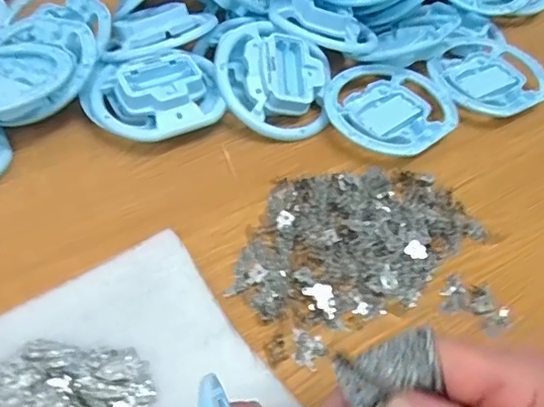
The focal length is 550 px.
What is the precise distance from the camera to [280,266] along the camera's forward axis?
35.9cm

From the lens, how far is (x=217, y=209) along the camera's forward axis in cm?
40.3

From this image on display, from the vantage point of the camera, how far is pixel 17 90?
0.402 m

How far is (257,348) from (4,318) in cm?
14.8

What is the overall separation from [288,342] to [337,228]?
0.093 meters

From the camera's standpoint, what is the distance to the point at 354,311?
0.348 m

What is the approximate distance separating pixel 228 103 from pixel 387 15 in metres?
0.208

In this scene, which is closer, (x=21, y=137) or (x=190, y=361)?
(x=190, y=361)

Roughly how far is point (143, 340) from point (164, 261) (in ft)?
0.175

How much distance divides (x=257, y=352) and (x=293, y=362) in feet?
0.071

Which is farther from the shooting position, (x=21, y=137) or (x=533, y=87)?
(x=533, y=87)

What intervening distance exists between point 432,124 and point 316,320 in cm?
20.2

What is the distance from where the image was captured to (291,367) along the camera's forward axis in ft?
1.065

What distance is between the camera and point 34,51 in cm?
44.0

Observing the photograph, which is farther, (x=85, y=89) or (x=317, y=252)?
(x=85, y=89)

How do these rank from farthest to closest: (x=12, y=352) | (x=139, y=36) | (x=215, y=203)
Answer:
(x=139, y=36) > (x=215, y=203) > (x=12, y=352)

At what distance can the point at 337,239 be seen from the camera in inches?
14.90

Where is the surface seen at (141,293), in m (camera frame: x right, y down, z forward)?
(-0.079, 0.055, 0.337)

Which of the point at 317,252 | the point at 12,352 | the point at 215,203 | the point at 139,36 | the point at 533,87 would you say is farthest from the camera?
the point at 533,87

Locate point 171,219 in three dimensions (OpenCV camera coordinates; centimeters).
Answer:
(-7.3, 1.2, 40.0)

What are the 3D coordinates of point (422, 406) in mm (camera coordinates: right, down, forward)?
(54, 73, 198)

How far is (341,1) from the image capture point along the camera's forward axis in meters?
0.489

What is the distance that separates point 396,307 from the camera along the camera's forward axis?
1.154 ft
